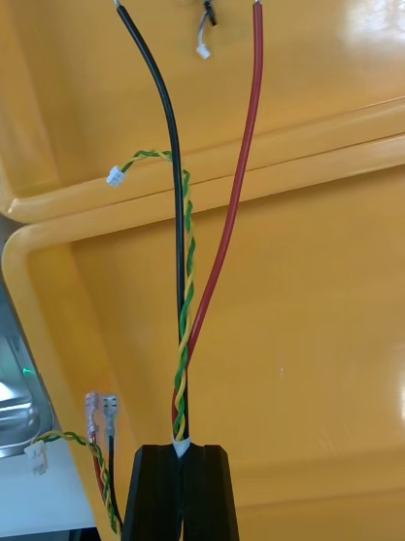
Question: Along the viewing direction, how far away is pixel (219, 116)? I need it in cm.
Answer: Somewhere near 26cm.

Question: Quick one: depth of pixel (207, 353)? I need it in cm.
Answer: It's about 31cm away.

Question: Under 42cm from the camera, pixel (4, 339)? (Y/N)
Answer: Y.

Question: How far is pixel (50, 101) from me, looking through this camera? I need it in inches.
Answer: It's roughly 10in from the lens.

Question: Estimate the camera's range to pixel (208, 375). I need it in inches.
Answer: Depth: 12in.

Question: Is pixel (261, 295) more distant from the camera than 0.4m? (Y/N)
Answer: N.

